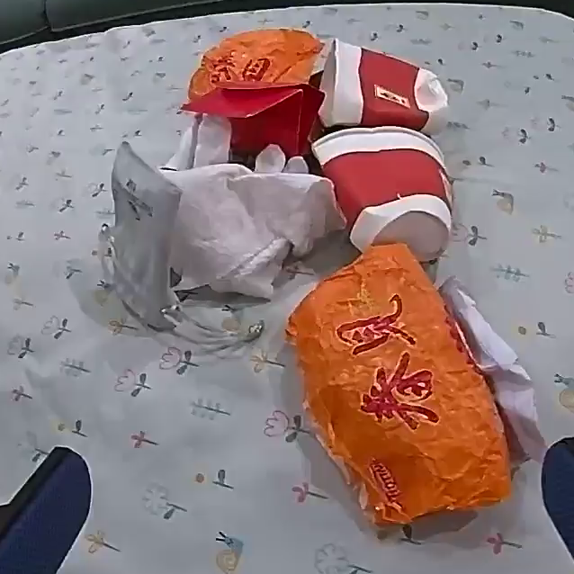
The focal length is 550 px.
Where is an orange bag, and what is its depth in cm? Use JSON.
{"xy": [397, 399], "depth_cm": 24.1}
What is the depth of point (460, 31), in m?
0.489
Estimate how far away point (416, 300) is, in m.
0.264
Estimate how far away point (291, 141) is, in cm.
36.4
